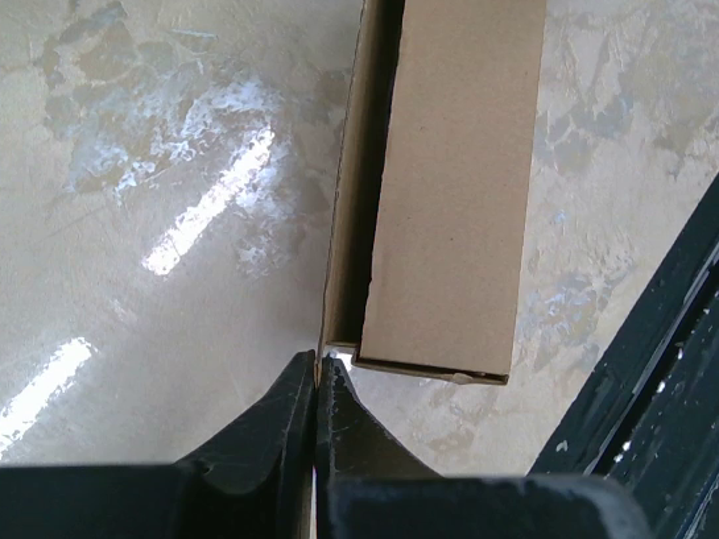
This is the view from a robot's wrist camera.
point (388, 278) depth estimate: 6.6 inches
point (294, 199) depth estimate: 10.0 inches
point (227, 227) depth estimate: 9.5 inches
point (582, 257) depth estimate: 11.7 inches
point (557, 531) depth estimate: 1.2 inches
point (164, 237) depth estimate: 9.2 inches
